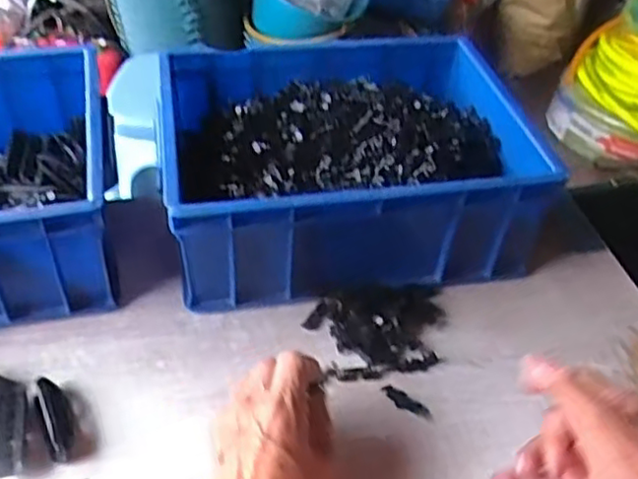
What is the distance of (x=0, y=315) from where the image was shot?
0.56 m

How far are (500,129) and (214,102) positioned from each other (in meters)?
0.30

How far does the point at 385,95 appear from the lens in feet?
2.22

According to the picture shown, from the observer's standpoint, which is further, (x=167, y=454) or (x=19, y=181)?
(x=19, y=181)

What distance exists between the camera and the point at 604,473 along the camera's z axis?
0.42 m

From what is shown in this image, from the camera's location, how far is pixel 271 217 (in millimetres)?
531

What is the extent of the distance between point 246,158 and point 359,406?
0.26 m

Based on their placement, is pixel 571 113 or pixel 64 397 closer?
pixel 64 397

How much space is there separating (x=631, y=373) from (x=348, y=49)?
1.441 ft

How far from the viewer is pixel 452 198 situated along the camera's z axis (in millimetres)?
561

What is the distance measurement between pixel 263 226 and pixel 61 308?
195mm

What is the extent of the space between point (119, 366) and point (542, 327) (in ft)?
1.23

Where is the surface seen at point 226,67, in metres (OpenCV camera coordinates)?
(-0.099, -0.185, 0.715)

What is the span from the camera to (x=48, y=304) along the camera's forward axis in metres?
0.57

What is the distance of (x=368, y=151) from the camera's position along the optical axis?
629mm

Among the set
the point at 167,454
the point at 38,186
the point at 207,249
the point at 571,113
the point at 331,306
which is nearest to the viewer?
the point at 167,454

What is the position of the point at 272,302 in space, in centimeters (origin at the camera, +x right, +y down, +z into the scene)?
(-4.3, 5.7, 60.8)

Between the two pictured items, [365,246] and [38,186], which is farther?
[38,186]

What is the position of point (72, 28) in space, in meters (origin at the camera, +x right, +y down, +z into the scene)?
(-0.646, -0.553, 1.736)

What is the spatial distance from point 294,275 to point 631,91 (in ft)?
6.74

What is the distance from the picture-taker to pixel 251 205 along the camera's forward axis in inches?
20.50

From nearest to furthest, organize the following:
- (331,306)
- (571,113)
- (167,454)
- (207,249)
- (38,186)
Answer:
(167,454) < (207,249) < (331,306) < (38,186) < (571,113)

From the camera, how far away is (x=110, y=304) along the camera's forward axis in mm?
592
